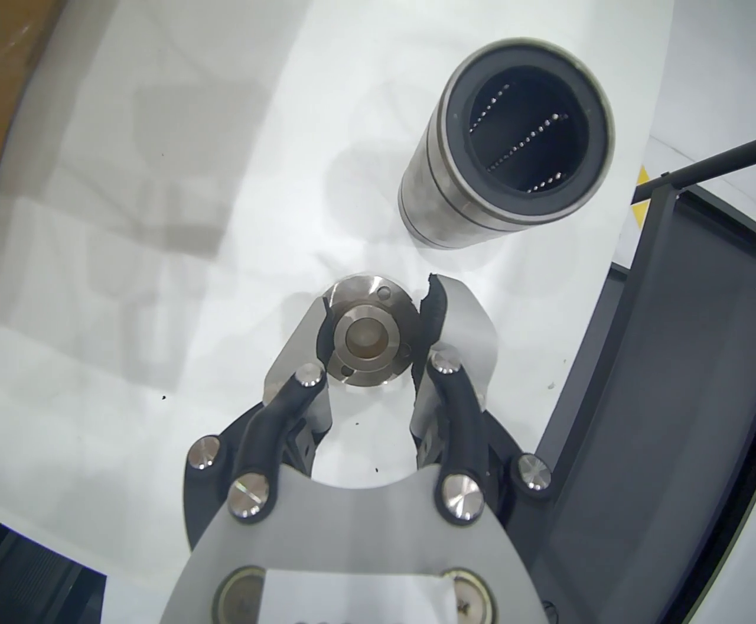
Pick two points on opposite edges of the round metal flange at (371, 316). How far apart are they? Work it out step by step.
Real span ≈ 5.2 cm
Endpoints: (370, 275), (375, 385)
Span in pixels = sqrt((375 - 370)^2 + (385 - 275)^2) = 110 px
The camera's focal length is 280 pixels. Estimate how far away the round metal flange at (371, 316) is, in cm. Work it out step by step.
Depth = focal length * real span / span in pixels = 280 * 5.2 / 110 = 13.2 cm
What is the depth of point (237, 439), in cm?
7.7
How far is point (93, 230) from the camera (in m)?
0.14
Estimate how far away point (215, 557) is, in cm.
4.9
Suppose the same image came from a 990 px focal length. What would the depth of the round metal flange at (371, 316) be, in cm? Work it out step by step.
Depth = focal length * real span / span in pixels = 990 * 5.2 / 110 = 46.8 cm
